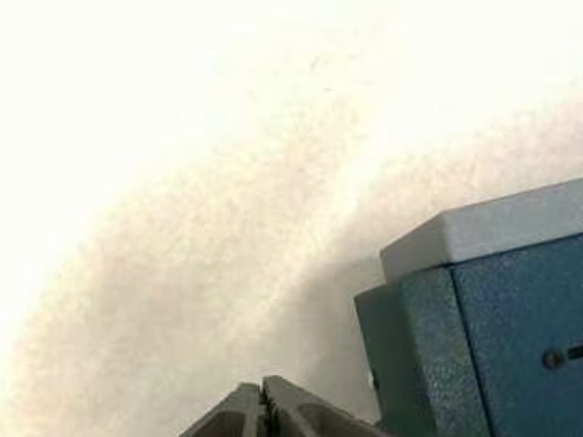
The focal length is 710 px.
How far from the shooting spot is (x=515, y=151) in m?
0.24

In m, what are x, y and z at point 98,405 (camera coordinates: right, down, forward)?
(-0.065, 0.062, 0.226)

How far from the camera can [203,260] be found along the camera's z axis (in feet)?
0.77

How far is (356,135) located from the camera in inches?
9.57

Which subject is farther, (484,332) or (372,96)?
(372,96)

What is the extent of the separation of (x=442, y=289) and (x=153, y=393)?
119 mm

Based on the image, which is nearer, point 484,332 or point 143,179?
point 484,332

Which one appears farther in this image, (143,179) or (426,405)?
(143,179)

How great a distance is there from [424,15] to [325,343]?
116 mm

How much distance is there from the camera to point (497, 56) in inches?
9.82

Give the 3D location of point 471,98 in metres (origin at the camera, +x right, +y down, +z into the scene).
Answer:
(0.059, -0.039, 0.246)

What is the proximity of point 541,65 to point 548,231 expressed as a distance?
0.387 feet

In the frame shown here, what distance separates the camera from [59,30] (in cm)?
24.6

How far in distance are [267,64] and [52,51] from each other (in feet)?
0.24

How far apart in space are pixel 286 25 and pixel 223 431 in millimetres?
172

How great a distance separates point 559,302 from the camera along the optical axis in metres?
0.15

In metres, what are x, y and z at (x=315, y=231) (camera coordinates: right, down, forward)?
(0.008, 0.005, 0.237)

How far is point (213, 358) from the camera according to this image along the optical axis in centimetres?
23.0

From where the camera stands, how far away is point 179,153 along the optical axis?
240 millimetres

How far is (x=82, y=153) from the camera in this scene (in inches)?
9.40

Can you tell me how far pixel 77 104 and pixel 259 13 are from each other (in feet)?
0.23
